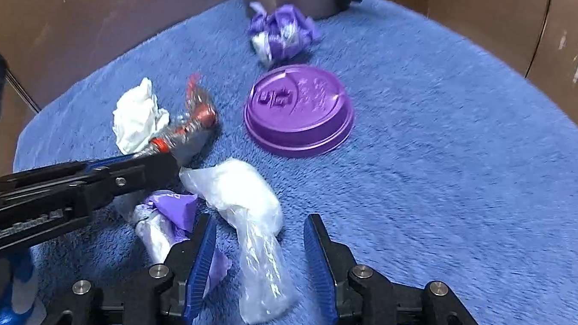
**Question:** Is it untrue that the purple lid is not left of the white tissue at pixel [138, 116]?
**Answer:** no

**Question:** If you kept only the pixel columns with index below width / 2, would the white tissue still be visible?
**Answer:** yes

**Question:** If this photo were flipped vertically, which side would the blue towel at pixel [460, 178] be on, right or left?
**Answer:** right

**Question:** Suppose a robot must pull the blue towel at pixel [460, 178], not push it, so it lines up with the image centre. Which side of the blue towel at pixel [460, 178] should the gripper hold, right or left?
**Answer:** left

